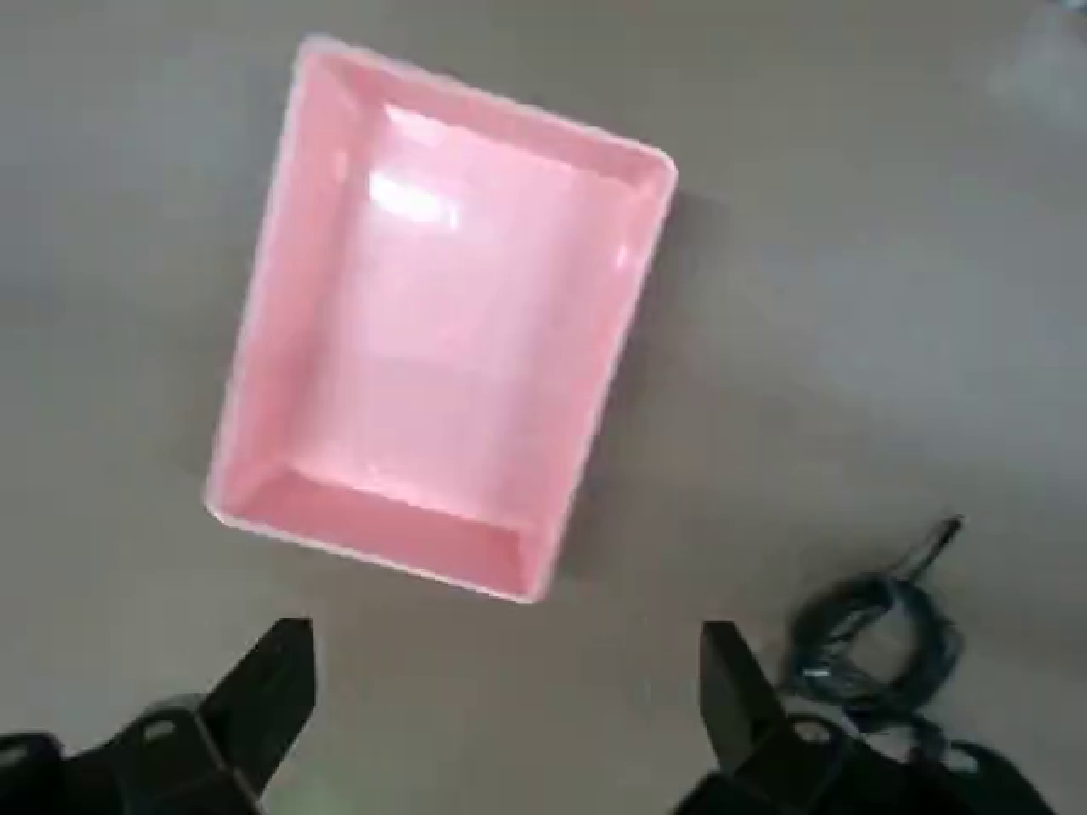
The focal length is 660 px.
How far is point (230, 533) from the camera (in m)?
0.560
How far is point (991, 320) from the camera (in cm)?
52.8
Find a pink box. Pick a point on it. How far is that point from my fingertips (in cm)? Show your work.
Where the fingertips would meet: pixel (511, 630), depth: about 15.6 cm
Pink box: pixel (391, 537), depth: about 49.3 cm
Ahead = object depth - fingertip depth = 49.3 - 15.6 = 33.7 cm
Right of the fingertips: about -10.8 cm
Down from the fingertips: about 4.0 cm
Straight-line distance = sqrt(ahead^2 + right^2 + down^2) = sqrt(33.7^2 + (-10.8)^2 + 4.0^2) = 35.6 cm
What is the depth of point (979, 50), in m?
0.481
